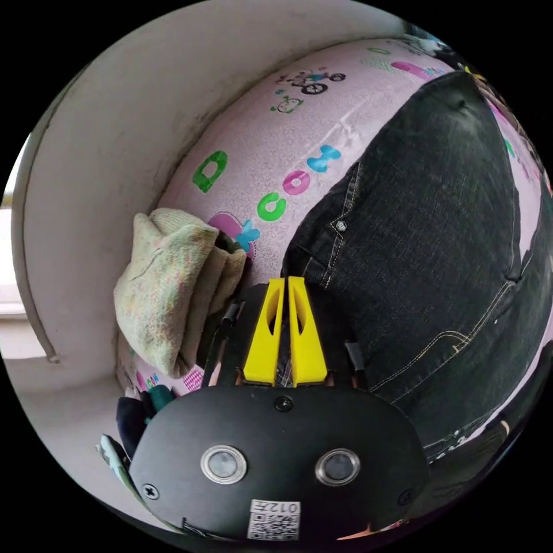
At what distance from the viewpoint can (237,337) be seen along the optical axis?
7.7 cm

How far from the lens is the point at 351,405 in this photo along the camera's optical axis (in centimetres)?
4.4

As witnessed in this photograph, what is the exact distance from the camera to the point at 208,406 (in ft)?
0.14

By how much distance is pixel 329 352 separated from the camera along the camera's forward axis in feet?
0.23

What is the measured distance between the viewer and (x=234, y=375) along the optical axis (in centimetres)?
6.0

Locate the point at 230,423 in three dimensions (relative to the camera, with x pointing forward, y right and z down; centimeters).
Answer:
(4.0, -1.6, 4.7)

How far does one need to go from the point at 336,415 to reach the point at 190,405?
5.2cm

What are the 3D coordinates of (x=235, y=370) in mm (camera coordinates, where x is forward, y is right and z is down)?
(62, -18, 39)

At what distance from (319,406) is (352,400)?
13mm

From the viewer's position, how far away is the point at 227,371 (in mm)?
61

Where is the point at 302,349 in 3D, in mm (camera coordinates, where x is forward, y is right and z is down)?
(72, 12, 32)

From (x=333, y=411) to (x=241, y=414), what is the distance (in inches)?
1.24

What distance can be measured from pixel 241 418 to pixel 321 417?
1.04 inches

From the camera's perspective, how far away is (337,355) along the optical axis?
6.9cm

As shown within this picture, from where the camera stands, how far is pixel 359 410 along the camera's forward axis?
4.2 centimetres

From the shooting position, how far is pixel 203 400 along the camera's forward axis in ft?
0.15
